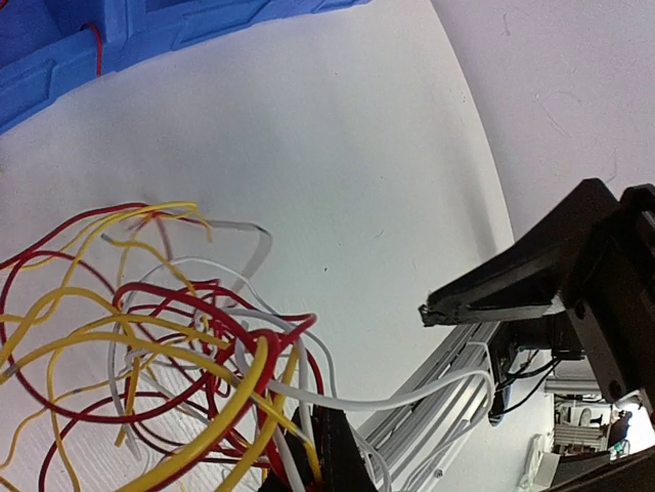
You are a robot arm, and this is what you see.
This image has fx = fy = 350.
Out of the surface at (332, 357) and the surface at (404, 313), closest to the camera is the surface at (332, 357).
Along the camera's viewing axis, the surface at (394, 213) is 34 cm out.
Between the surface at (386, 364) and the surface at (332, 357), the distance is 7 cm.
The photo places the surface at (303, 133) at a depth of 28 cm.
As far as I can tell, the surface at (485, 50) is 54 cm from the camera.
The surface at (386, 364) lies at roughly 31 cm from the camera.
